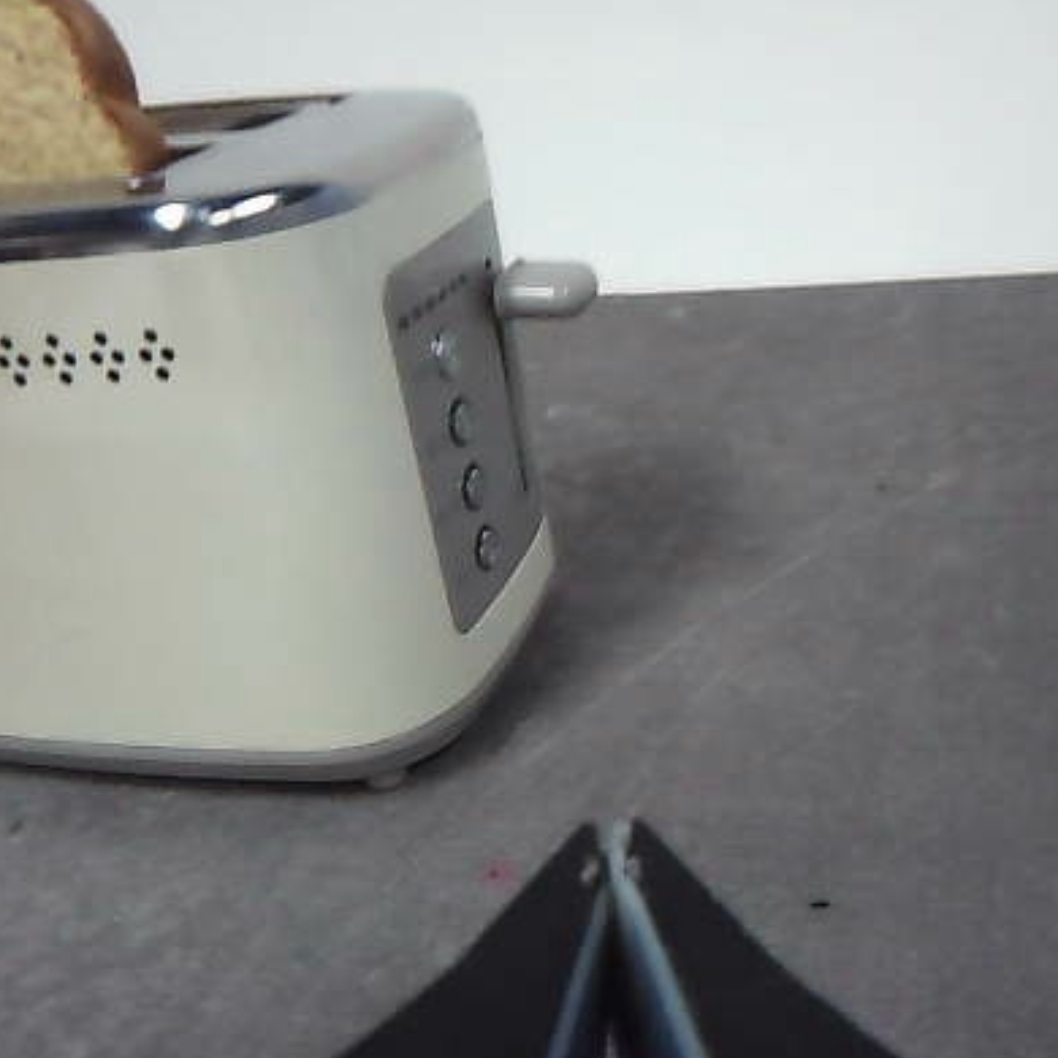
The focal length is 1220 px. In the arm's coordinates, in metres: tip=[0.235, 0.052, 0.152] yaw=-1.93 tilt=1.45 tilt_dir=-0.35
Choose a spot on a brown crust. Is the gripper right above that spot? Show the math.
Brown crust: pixel (99, 52)
Spot straight below the gripper: below the image
Gap right in the image ≈ -0.132 m
Gap up in the image ≈ 0.259 m
Image right, in the arm's axes = (cos(yaw), sin(yaw)) = (cos(-1.93), sin(-1.93)) = (-0.352, -0.936)
Image up, in the arm's axes = (-sin(yaw), cos(yaw)) = (0.936, -0.352)
Move = gap right * image right + gap up * image up = -0.132 * (-0.352, -0.936) + 0.259 * (0.936, -0.352) = (0.289, 0.032) m
Target = tip + move = (0.235, 0.052) + (0.289, 0.032) = (0.524, 0.084) m
Length of the move = sqrt(0.289^2 + 0.032^2) = 0.291 m
Lined up (within 0.02 m)? 0.291 >= 0.02, so no
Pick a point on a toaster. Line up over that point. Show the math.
Toaster: pixel (142, 473)
Spot straight below the gripper: below the image
Gap right in the image ≈ -0.126 m
Gap up in the image ≈ 0.204 m
Image right, in the arm's axes = (cos(yaw), sin(yaw)) = (cos(-1.93), sin(-1.93)) = (-0.352, -0.936)
Image up, in the arm's axes = (-sin(yaw), cos(yaw)) = (0.936, -0.352)
Move = gap right * image right + gap up * image up = -0.126 * (-0.352, -0.936) + 0.204 * (0.936, -0.352) = (0.235, 0.046) m
Target = tip + move = (0.235, 0.052) + (0.235, 0.046) = (0.470, 0.098) m
Length of the move = sqrt(0.235^2 + 0.046^2) = 0.239 m
Lined up before the move (within 0.02 m)? 0.239 >= 0.02, so no
